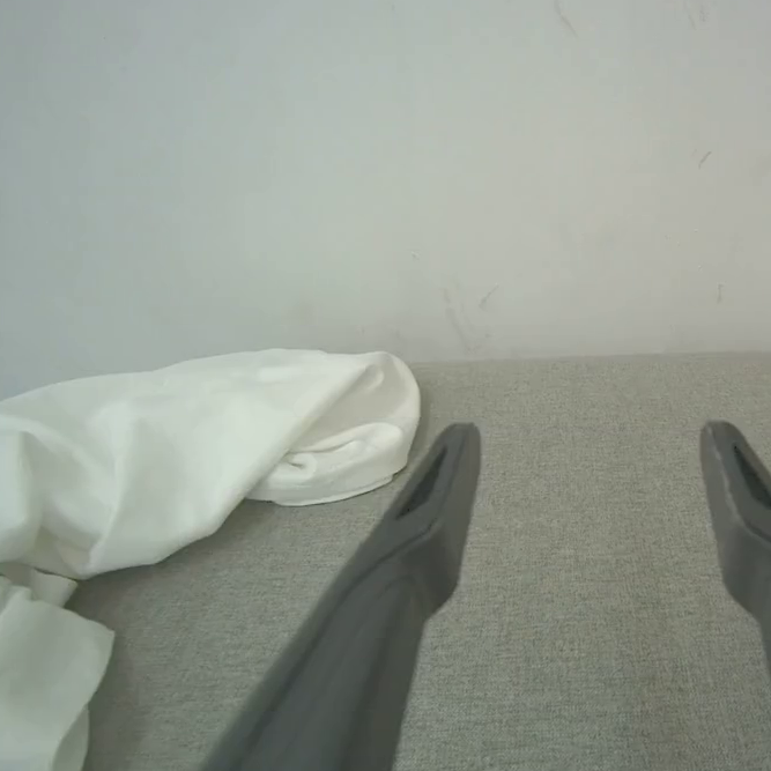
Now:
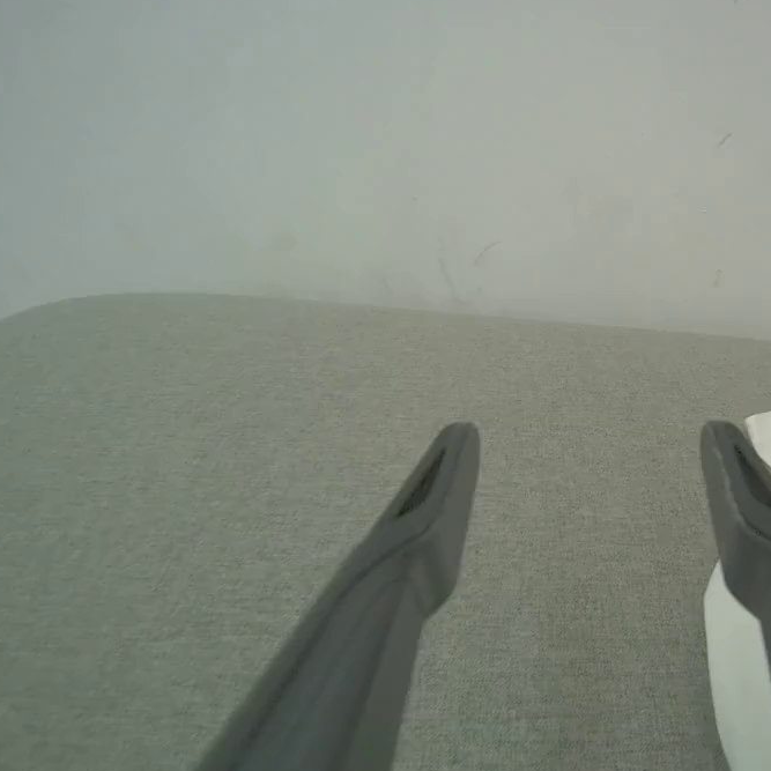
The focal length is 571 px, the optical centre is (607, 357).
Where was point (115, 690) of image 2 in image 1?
[124, 755]
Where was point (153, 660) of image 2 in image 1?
[158, 724]
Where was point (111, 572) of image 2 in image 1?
[126, 643]
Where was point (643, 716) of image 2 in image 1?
[618, 756]
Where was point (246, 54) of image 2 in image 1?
[244, 143]
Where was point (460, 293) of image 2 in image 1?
[470, 338]
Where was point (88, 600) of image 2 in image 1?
[105, 671]
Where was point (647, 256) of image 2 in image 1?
[647, 280]
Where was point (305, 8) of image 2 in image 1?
[291, 94]
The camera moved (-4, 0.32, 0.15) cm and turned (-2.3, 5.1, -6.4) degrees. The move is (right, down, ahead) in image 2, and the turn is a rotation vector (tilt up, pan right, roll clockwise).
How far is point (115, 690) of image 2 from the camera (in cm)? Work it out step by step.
In image 1: (124, 755)
Lens distortion: too large to triangulate
Estimated depth ≈ 17.7 cm
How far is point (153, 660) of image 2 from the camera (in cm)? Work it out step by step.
In image 1: (158, 724)
Lens distortion: too large to triangulate
Estimated depth ≈ 18.6 cm
